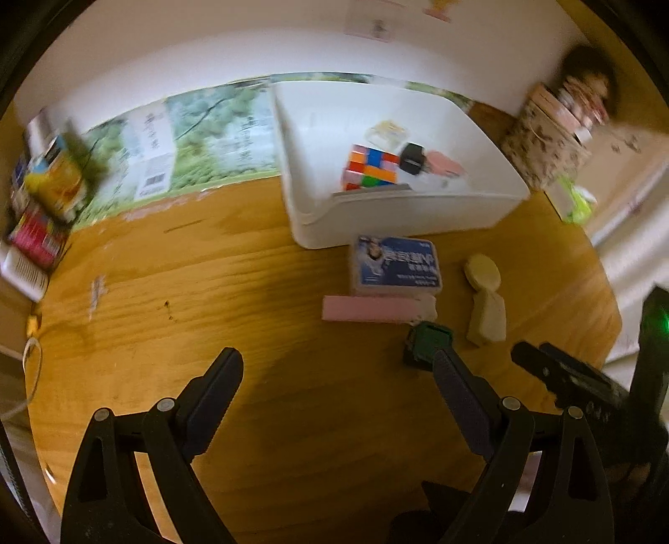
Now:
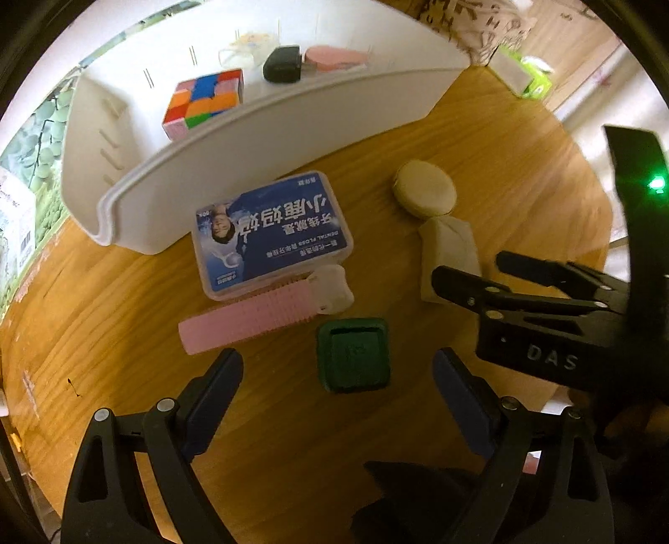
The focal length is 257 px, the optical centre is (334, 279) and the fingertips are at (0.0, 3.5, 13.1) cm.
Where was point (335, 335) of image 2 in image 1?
[427, 328]
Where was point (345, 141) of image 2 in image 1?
[444, 229]
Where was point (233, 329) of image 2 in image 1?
[363, 312]
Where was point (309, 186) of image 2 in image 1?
[425, 248]
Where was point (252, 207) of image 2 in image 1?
[393, 247]
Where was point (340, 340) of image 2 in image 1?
[429, 331]
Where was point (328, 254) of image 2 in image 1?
[429, 287]
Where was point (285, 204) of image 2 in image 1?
[411, 252]
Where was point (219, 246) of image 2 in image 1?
[370, 260]
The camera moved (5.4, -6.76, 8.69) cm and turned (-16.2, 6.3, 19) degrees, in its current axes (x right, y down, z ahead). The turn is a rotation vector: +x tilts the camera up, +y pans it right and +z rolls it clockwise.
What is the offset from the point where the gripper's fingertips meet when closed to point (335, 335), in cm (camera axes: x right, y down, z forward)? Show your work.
Same point in image 1: (427, 328)
Lens distortion: small
Corrected for the turn = (427, 328) rotated by (16.2, -6.3, -19) degrees = (395, 228)
Shift in y = 228 - 335 = -107 px
Pixels from centre = 228 - 279 = -51 px
Depth = (focal length * move down - pixels from centre * move ahead) / shift = (257 * (-6.76) - (-51) * 8.69) / (-107) = (-1737.32 - (-443.19)) / (-107) = -1294.13 / (-107) = 12.1 cm
Right of the camera = (x - centre x) * depth / focal length = (335 - 334) * 12.1 / 257 = 0.0 cm
Down from the camera = (y - centre y) * depth / focal length = (335 - 279) * 12.1 / 257 = 2.6 cm
From the fingertips = (right, down, depth) - fingertips = (0.0, 2.6, 12.1) - (0.0, 3.5, 13.1) = (0.0, -0.9, -1.0) cm
Between the fingers? maybe
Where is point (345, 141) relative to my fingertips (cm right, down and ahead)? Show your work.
Same point in image 1: (444, 229)
Lens distortion: too large to triangulate
Depth by eye ≈ 18.2 cm
Right of the camera ≈ 0.9 cm
Down from the camera ≈ -10.9 cm
From the fingertips = (right, down, depth) - fingertips = (0.9, -10.9, 18.2) - (0.0, 3.5, 13.1) = (0.9, -14.4, 5.1) cm
Between the fingers? no
